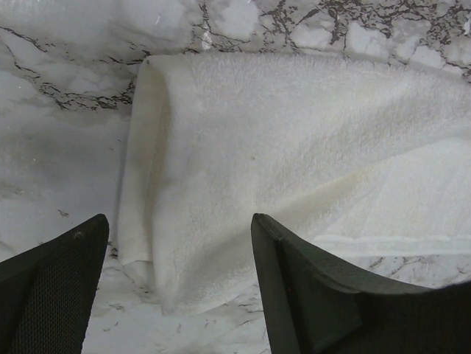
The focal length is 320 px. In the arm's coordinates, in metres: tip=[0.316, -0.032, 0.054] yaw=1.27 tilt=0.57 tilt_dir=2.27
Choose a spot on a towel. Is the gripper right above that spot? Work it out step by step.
Towel: at (351, 147)
Spot straight below the gripper: (156, 184)
Gap right in the image ≈ 0.138 m
Gap up in the image ≈ 0.010 m
Image right, in the arm's axes = (cos(yaw), sin(yaw)) = (cos(1.27), sin(1.27)) = (0.296, 0.955)
Image up, in the arm's axes = (-sin(yaw), cos(yaw)) = (-0.955, 0.296)
Move = gap right × image right + gap up × image up = 0.138 × (0.296, 0.955) + 0.010 × (-0.955, 0.296) = (0.031, 0.135) m
Target = tip + move = (0.316, -0.032) + (0.031, 0.135) = (0.347, 0.103) m
Distance to move = √(0.031² + 0.135²) = 0.139 m
Lined up (within 0.02 m)? 0.139 ≥ 0.02, so no
